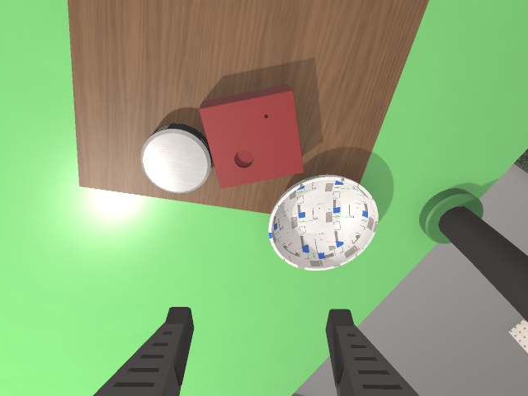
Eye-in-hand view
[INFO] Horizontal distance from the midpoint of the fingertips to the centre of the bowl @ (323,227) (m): 0.169
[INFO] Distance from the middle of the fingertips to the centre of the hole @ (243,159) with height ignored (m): 0.030
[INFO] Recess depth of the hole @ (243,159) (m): 0.007
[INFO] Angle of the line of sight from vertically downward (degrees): 28
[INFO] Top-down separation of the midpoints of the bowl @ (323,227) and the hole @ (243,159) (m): 0.149
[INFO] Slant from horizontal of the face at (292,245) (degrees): 44
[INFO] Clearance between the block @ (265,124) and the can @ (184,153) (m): 0.005
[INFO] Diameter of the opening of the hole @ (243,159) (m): 0.023
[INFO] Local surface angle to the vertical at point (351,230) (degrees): 50
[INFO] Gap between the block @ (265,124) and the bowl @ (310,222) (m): 0.013
